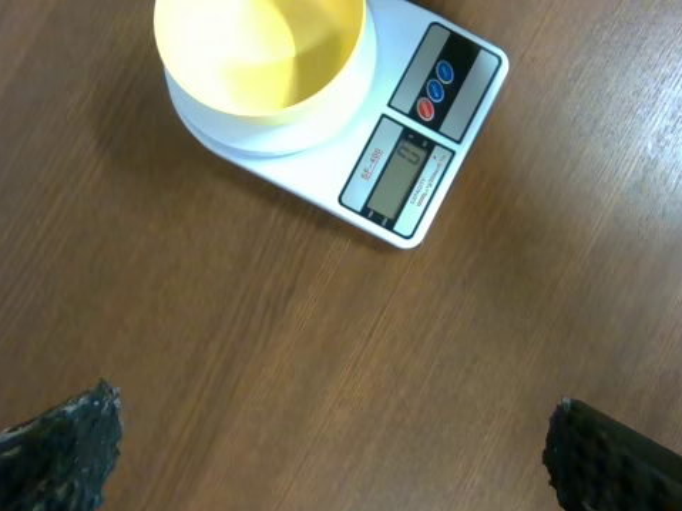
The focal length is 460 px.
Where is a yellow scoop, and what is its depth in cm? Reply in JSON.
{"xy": [252, 51], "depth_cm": 29.8}
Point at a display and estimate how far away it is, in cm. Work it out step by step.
Location: (407, 158)
Edges: (380, 212), (414, 145)
Size in the image = sqrt((414 - 380)^2 + (212 - 145)^2) = 75 px
True size ≈ 5.1 cm
Depth = focal length * true size / size in the image = 460 * 5.1 / 75 = 31.3 cm
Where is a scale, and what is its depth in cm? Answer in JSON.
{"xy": [366, 158], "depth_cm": 30.7}
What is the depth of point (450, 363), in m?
0.313
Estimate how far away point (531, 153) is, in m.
0.322
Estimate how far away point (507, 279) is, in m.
0.315
